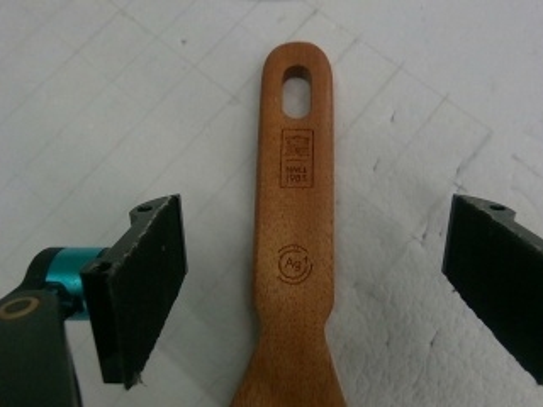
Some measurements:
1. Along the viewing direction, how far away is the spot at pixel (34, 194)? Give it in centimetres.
12.7 cm
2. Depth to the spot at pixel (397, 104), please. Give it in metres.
0.131 m
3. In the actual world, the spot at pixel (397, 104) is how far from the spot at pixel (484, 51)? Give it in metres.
0.040 m
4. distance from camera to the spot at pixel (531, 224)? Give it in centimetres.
12.0 cm
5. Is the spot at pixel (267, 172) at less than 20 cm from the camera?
yep
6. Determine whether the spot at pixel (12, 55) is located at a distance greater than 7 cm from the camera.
yep
